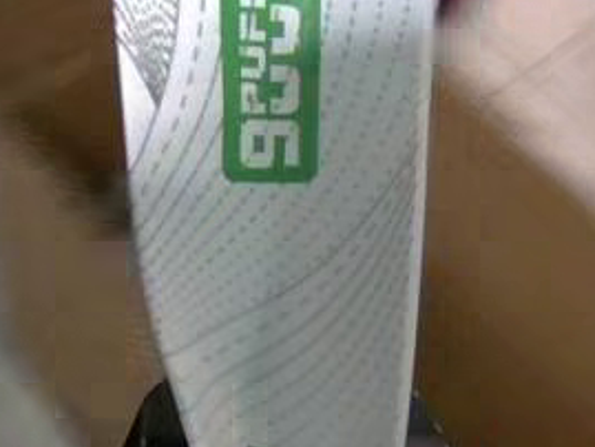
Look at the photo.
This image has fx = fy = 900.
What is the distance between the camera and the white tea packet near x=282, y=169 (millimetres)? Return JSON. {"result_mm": 65}
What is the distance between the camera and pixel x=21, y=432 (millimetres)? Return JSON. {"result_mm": 754}
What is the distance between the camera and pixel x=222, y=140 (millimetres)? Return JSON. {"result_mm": 65}
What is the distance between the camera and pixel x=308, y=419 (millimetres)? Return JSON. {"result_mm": 65}
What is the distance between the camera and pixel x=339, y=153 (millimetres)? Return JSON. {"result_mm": 66}
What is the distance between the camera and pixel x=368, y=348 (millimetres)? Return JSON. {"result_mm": 65}
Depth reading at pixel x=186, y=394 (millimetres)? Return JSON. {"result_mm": 66}
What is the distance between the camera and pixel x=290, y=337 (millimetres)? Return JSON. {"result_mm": 65}
